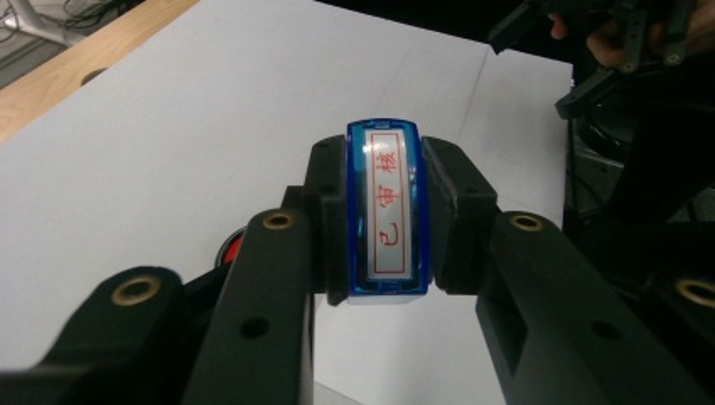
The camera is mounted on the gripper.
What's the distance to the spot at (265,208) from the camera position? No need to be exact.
Roughly 31 centimetres.

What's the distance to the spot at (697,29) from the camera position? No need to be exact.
Roughly 26 centimetres.

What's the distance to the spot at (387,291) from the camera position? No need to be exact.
Roughly 10 centimetres.

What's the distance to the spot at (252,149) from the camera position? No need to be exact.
Roughly 35 centimetres.

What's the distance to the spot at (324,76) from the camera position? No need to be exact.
Roughly 42 centimetres.

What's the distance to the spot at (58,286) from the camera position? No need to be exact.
Roughly 26 centimetres.

